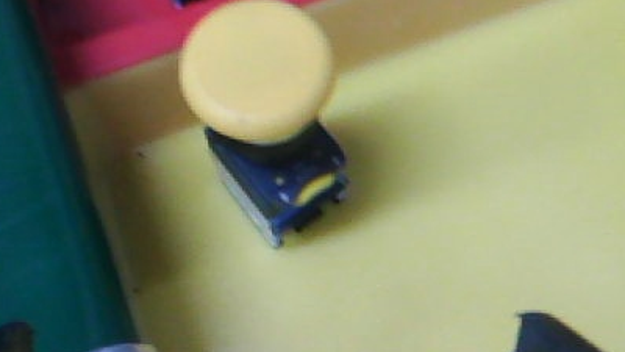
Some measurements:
[request] For someone behind the camera facing the same way, is the yellow tray at (552, 114) on their left-hand side?
[reply] No.
[request] Is the right half of the image free of the part of the yellow tray at (552, 114)?
[reply] No.
